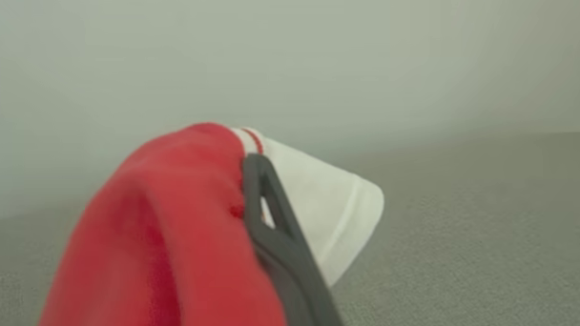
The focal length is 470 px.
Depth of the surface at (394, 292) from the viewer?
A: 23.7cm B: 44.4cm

B

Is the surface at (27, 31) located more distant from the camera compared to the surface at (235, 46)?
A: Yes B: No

B

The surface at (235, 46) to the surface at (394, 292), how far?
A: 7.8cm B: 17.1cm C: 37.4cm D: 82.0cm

C

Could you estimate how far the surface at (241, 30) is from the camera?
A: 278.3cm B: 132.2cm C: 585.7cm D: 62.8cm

D

